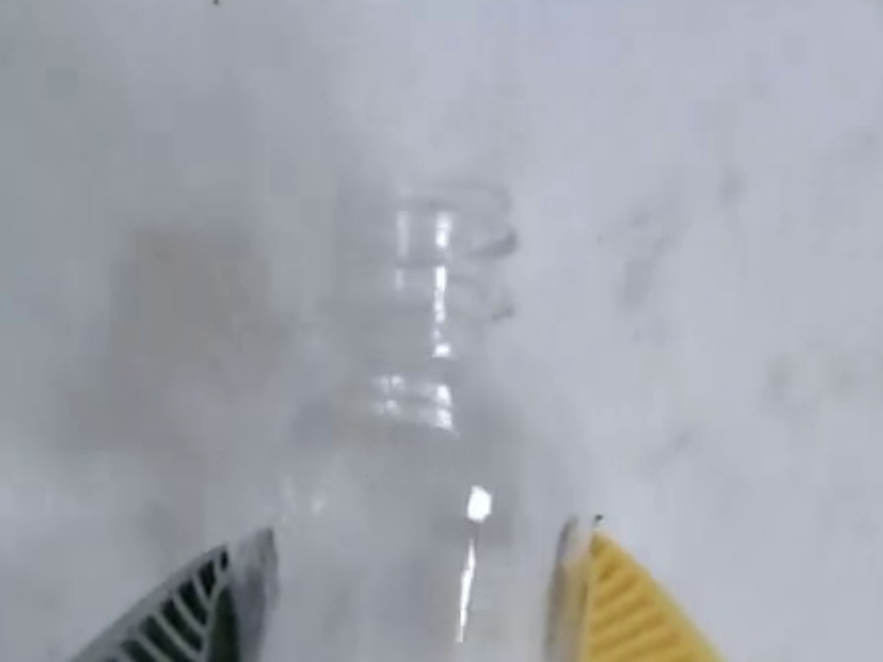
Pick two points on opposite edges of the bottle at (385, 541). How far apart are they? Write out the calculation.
Actual size ~ 4.1 cm
Endpoints: (278, 530), (546, 559)
Apparent size = sqrt((546 - 278)**2 + (559 - 530)**2) = 270 px
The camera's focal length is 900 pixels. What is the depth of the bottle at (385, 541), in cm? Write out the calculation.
Distance from the camera = focal length * actual size / apparent size = 900 * 4.1 / 270 = 13.7 cm
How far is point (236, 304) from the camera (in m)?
0.132
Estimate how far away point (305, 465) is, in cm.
13.6
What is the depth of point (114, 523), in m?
0.139
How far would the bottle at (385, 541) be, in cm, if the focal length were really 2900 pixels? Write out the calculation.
Distance from the camera = focal length * actual size / apparent size = 2900 * 4.1 / 270 = 44.0 cm
